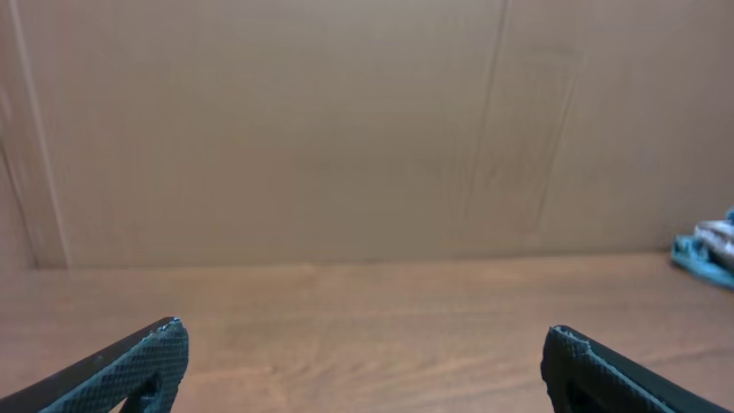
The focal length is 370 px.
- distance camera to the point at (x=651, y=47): 23 inches
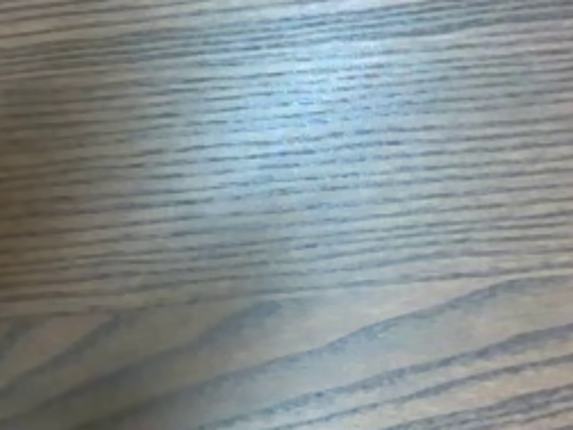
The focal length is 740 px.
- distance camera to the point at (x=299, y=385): 10 inches
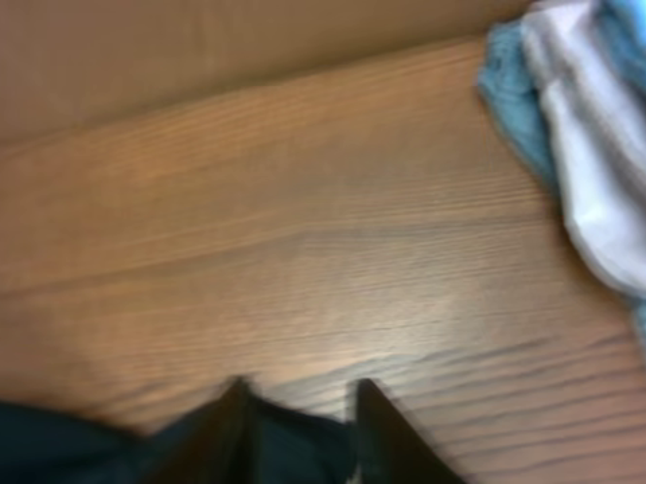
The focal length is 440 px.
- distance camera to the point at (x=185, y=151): 15 inches
